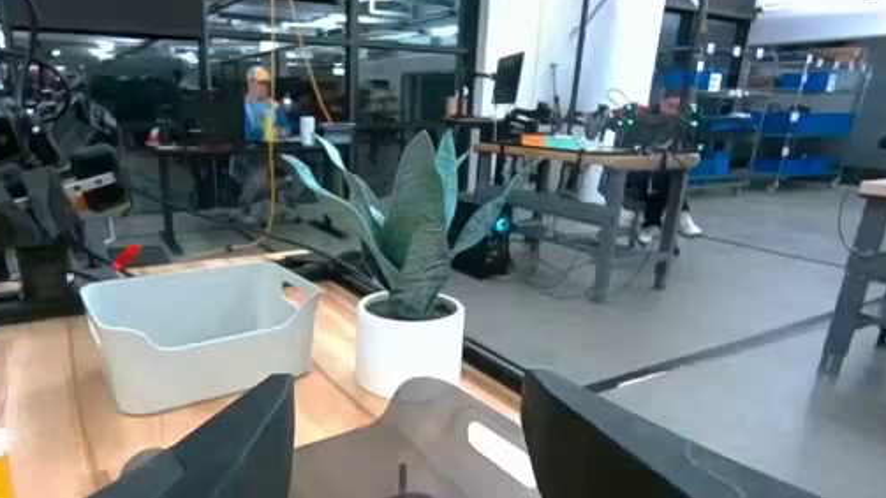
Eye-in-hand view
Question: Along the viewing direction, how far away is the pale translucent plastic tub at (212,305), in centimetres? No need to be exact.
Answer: 61 cm

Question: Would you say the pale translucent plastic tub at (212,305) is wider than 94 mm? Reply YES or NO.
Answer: YES

